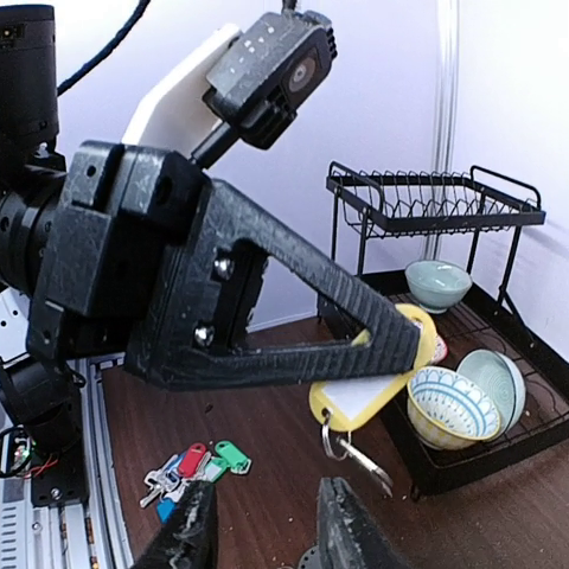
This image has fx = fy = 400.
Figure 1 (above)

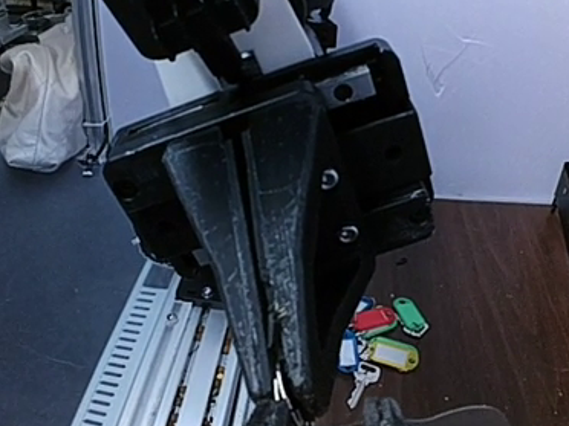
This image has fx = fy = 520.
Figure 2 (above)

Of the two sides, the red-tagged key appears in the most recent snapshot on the right.
